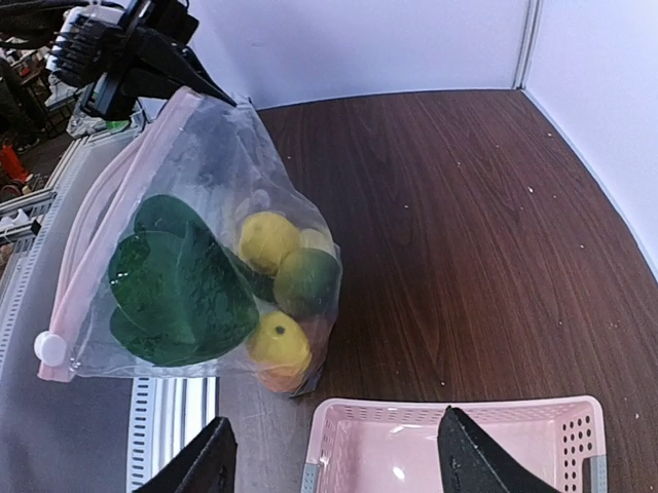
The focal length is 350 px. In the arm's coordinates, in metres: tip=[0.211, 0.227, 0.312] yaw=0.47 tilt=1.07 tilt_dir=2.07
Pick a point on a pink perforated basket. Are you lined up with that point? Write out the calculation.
Pink perforated basket: pixel (368, 447)
Spot straight below the gripper: (354, 463)
Gap right in the picture: about 0.016 m
Gap up in the picture: about 0.018 m
Picture right, in the arm's axes = (cos(yaw), sin(yaw)) = (cos(0.47), sin(0.47)) = (0.892, 0.453)
Picture up, in the arm's axes = (-sin(yaw), cos(yaw)) = (-0.453, 0.892)
Move = gap right * picture right + gap up * picture up = 0.016 * (0.892, 0.453) + 0.018 * (-0.453, 0.892) = (0.006, 0.023) m
Goal = tip + move = (0.211, 0.227) + (0.006, 0.023) = (0.217, 0.250) m
Distance to move = sqrt(0.006^2 + 0.023^2) = 0.024 m
Lined up (within 0.02 m)? 0.024 >= 0.02, so no
